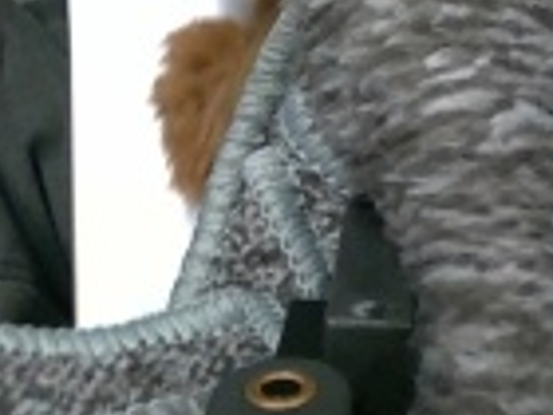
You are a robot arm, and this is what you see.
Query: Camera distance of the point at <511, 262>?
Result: 2.9 inches from the camera.
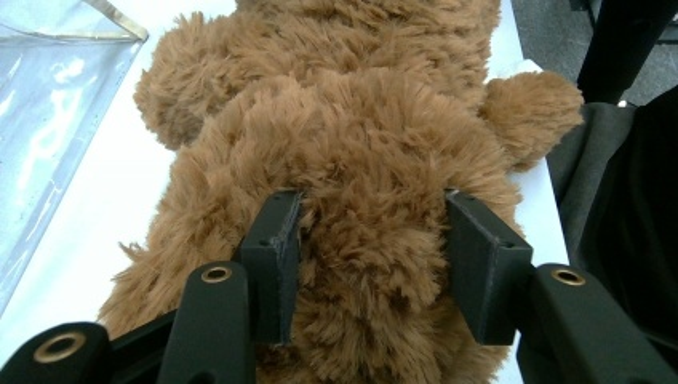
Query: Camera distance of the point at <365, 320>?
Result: 3.4 inches from the camera.
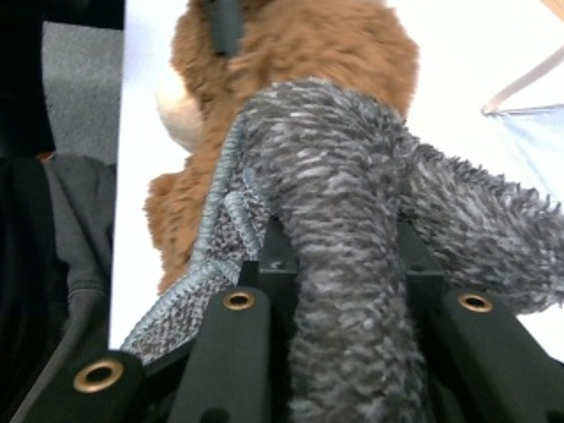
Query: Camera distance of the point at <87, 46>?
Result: 58.1 inches from the camera.
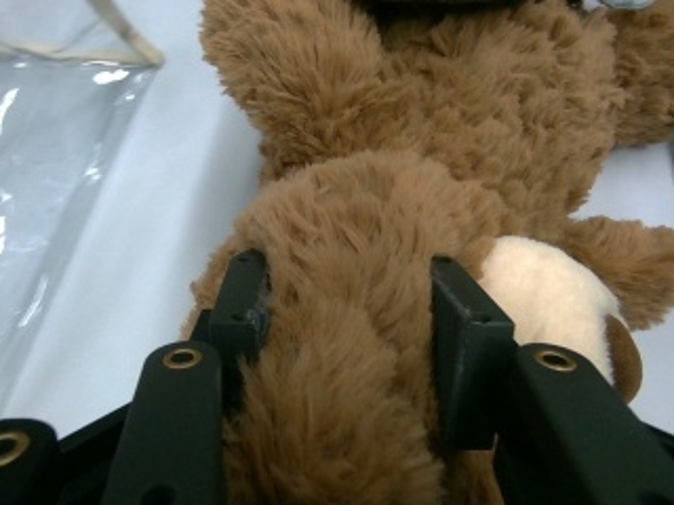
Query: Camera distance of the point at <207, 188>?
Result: 9.9 inches from the camera.
